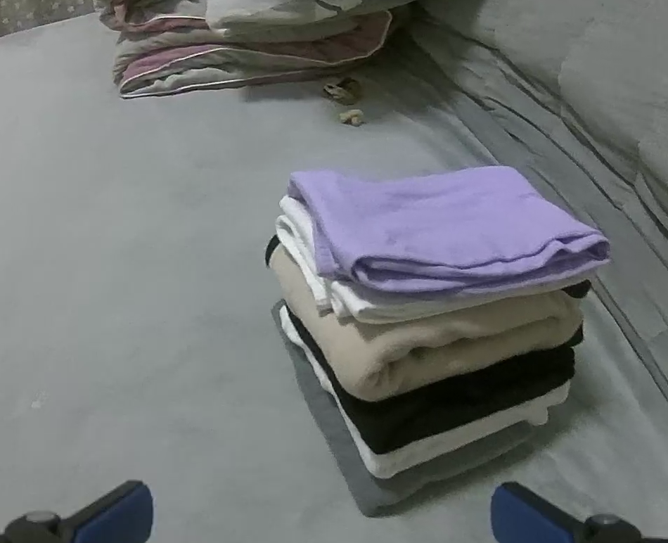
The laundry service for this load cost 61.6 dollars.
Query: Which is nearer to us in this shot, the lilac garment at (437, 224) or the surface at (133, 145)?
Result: lilac garment at (437, 224)
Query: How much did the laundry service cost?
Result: 61.6 dollars
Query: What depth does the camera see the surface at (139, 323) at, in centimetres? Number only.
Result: 42.6
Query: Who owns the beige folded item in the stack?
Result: The photo can't tell.
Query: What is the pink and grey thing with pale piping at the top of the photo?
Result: It looks like folded bedding, such as a quilt.
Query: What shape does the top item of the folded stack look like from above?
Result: It looks roughly rectangular.
